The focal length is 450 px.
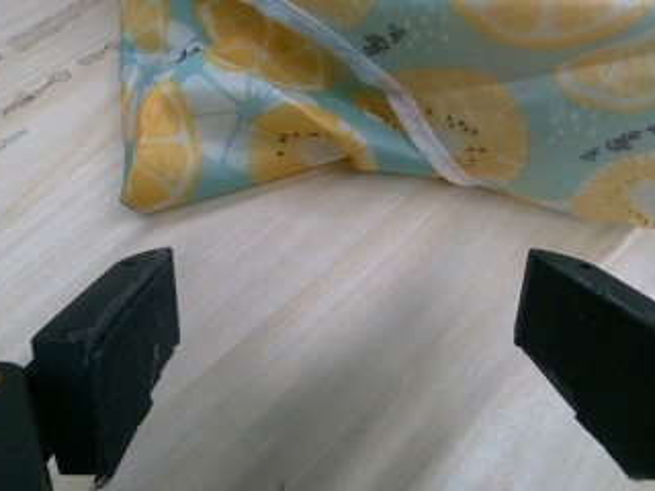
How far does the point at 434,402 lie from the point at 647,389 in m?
0.068

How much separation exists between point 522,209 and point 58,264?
0.153 metres

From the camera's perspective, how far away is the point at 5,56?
6.18 inches

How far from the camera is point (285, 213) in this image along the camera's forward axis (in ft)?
0.479

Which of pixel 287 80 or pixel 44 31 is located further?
pixel 44 31

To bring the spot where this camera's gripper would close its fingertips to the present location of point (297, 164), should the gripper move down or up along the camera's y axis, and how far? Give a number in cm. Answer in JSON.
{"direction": "up", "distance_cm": 3.3}

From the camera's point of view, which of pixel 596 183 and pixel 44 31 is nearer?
pixel 596 183

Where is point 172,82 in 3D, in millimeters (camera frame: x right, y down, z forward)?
(-43, -46, 123)

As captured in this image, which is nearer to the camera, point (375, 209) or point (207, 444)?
point (207, 444)

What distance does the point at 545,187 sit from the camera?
0.430 feet

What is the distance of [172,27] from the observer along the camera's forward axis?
0.136 m

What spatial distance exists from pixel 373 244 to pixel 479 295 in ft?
0.122

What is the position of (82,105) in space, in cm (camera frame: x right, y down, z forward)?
(-8.7, -5.0, 15.3)

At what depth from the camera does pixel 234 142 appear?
0.132 meters

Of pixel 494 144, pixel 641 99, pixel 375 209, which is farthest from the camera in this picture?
pixel 375 209

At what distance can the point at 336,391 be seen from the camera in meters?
0.128

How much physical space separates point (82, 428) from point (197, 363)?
0.064 meters

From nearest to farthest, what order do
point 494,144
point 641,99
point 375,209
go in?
point 641,99
point 494,144
point 375,209

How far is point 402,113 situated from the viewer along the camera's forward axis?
0.422 feet

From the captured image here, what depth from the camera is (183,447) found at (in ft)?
0.390

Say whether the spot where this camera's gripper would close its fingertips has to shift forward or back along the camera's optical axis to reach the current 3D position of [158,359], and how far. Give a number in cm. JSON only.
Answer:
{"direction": "back", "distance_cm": 2.9}

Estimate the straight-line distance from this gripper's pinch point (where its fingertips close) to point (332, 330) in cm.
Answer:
2.8

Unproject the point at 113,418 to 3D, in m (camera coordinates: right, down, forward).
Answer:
(-0.033, 0.027, 0.067)

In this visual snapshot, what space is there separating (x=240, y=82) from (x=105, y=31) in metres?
0.082

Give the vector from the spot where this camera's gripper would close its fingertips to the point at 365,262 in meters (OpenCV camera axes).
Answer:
(0.007, -0.002, 0.029)

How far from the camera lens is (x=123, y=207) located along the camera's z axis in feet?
0.463

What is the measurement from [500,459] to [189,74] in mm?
139
